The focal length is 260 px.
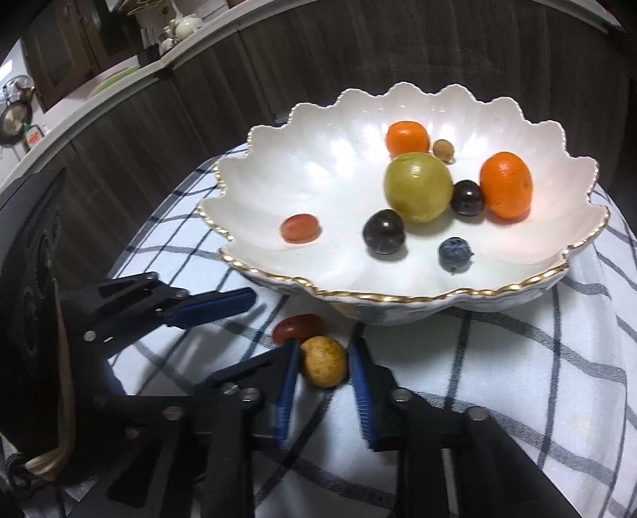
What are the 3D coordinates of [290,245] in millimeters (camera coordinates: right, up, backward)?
(-20, 10, -184)

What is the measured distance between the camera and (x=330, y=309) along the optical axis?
15.6 centimetres

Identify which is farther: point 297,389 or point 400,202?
point 400,202

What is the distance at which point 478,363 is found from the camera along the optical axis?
0.345ft

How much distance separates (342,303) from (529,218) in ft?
0.510

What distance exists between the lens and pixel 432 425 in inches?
2.29

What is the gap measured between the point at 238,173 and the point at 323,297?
0.157m

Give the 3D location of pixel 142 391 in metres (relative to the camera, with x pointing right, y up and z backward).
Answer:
(-0.137, -0.099, -0.145)

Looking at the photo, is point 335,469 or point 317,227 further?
point 317,227

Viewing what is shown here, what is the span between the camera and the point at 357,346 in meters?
0.110

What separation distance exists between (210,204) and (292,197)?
8.7 cm

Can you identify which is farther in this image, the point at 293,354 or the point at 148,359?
the point at 148,359

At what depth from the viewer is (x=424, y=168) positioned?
142 mm

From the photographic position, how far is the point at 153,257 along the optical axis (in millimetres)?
256

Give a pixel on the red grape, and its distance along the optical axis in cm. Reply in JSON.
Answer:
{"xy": [300, 327], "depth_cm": 13.6}

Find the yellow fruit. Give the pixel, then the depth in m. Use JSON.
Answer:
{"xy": [323, 362], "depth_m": 0.113}

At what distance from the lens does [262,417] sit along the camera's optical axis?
2.69 inches

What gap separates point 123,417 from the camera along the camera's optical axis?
0.208 feet

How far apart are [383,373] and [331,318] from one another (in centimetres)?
6.5
